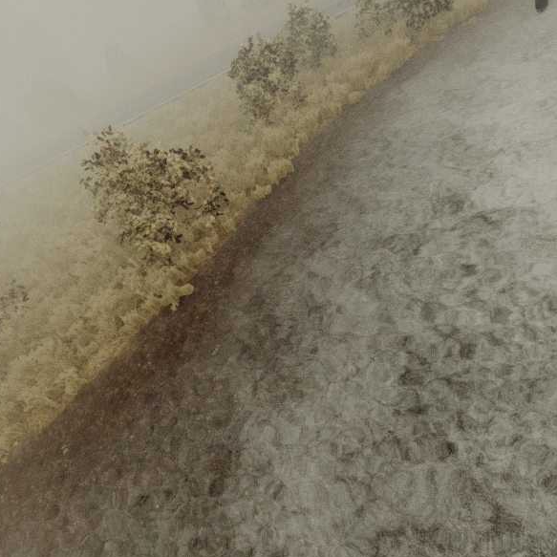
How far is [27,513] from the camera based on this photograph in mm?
4236

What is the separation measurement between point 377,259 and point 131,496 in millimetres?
4811

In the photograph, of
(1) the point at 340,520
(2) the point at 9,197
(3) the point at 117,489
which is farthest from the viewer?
(2) the point at 9,197

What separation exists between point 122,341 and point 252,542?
13.1 ft

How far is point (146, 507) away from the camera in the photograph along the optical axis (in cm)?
378

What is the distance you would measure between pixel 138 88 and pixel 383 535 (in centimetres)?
2941

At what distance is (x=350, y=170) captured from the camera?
681cm

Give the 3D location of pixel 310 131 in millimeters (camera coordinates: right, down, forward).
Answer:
(889, -4087, 8417)

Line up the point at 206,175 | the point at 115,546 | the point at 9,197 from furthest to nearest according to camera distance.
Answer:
the point at 9,197 > the point at 206,175 > the point at 115,546

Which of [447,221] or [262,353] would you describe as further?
[447,221]

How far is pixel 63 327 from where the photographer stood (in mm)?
6463

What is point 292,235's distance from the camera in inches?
239

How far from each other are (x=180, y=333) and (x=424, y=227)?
14.9ft

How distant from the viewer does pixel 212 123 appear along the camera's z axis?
412 inches

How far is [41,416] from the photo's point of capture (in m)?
5.25

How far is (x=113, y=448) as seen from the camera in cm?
442

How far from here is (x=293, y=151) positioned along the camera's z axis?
791 centimetres

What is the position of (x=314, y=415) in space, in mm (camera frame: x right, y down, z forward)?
(443, 1683, 3834)

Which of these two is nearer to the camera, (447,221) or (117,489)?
(117,489)

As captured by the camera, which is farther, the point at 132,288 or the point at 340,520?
the point at 132,288

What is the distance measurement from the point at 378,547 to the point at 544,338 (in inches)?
112

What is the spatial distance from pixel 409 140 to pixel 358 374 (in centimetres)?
543

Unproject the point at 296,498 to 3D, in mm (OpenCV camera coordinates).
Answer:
(191, 2370, 3365)
